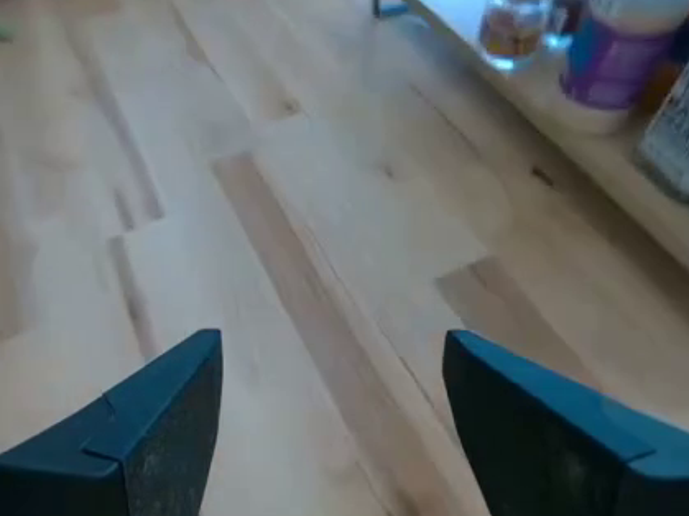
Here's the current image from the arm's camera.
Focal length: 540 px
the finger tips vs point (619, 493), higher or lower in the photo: Higher.
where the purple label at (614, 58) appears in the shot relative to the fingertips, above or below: Above.
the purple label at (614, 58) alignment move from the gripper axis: 16 cm to the right, 6 cm up.
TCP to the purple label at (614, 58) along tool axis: 21 cm.
